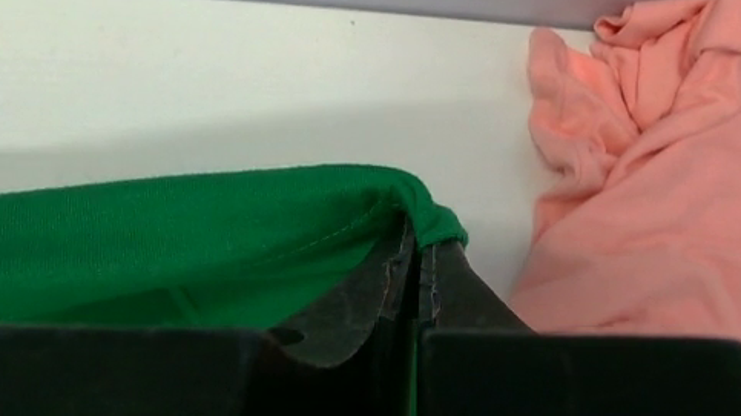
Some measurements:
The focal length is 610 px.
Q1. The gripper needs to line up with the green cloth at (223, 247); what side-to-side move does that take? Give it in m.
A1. Roughly 0.067 metres left for the green cloth at (223, 247).

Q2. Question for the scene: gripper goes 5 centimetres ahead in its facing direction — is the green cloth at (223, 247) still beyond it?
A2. Nope.

